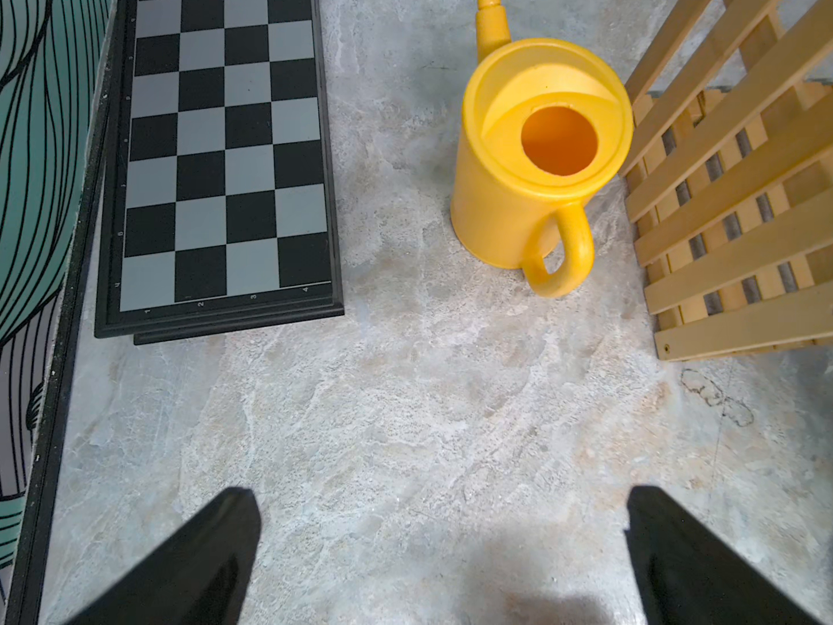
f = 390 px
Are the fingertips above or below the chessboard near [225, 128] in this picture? Below
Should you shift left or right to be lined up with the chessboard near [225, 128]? Left
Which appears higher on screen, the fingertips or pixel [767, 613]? The fingertips
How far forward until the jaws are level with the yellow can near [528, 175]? 14.3 centimetres
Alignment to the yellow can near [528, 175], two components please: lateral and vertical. 4.6 centimetres right, 4.5 centimetres up
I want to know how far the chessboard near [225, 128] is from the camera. 29.6 centimetres
